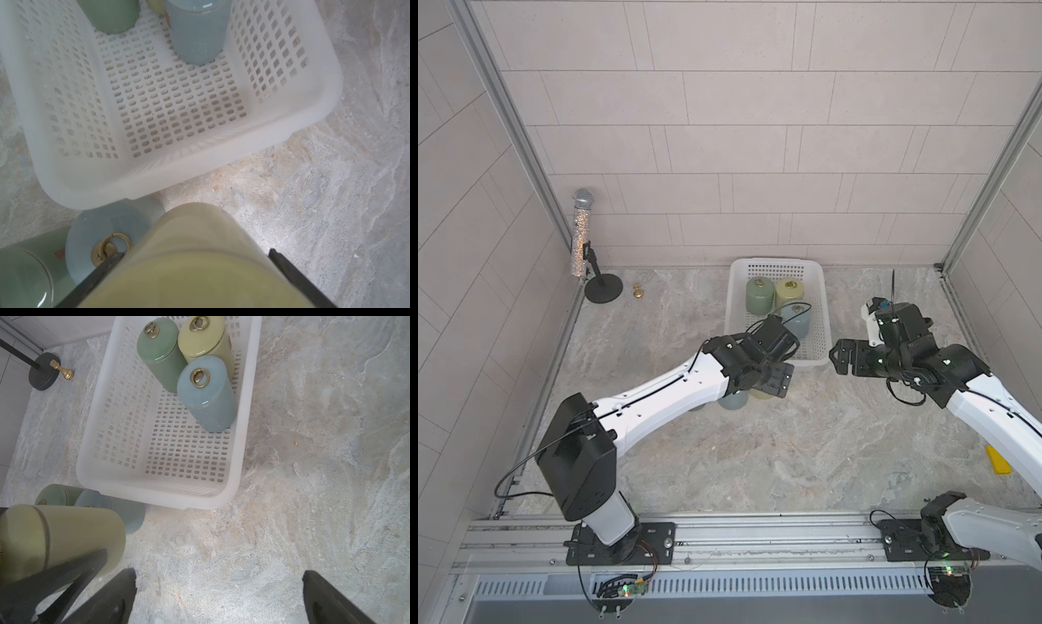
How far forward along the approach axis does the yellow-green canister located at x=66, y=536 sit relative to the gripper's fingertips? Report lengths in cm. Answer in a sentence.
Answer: It's 4.6 cm.
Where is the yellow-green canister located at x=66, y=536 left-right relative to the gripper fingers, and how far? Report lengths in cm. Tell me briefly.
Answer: 12.9 cm to the left or so.
